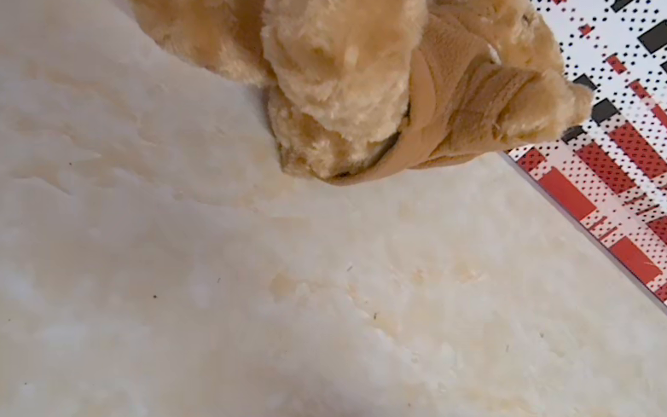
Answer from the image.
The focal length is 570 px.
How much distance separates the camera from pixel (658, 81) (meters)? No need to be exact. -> about 0.50 meters
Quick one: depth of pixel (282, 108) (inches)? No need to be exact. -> about 14 inches
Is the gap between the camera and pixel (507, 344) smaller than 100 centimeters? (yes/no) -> yes
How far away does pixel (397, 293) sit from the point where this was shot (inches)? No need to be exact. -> about 16 inches
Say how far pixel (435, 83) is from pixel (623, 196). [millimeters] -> about 353 millimeters
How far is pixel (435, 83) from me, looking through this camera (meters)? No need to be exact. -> about 0.33 meters
